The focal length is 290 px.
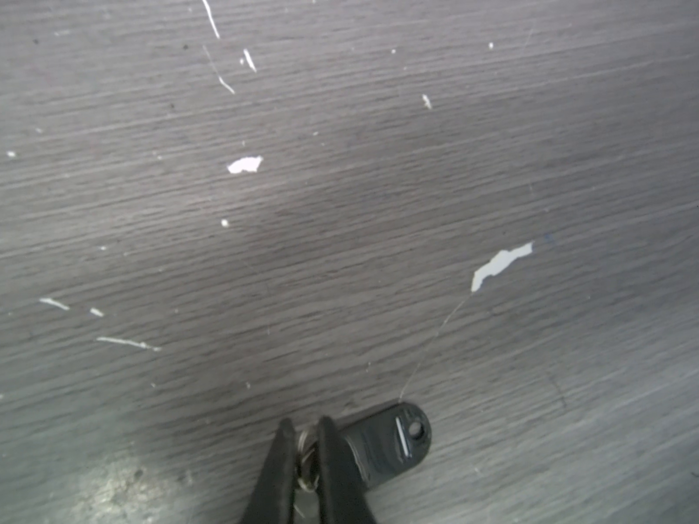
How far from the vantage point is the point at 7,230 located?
83mm

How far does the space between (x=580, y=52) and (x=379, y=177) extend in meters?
0.118

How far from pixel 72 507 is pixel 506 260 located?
0.180m

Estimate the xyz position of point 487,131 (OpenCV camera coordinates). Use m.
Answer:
(0.059, -0.053, 0.139)

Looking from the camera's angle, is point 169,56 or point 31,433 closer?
point 31,433

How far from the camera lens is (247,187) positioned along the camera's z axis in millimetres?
107

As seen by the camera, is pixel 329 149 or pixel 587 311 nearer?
pixel 329 149

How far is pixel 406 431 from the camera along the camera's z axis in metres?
0.115

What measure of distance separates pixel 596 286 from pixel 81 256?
208 mm

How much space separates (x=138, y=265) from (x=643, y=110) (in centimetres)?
23.4

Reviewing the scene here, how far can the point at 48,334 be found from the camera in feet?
0.277

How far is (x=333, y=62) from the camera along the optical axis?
0.121 m

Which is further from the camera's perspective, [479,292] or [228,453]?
[479,292]

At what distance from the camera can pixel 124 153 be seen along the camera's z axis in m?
0.096

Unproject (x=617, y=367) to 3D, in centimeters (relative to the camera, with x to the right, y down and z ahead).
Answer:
(11.4, 4.3, 14.6)

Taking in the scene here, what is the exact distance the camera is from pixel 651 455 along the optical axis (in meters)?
0.146

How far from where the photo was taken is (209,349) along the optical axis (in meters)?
0.099
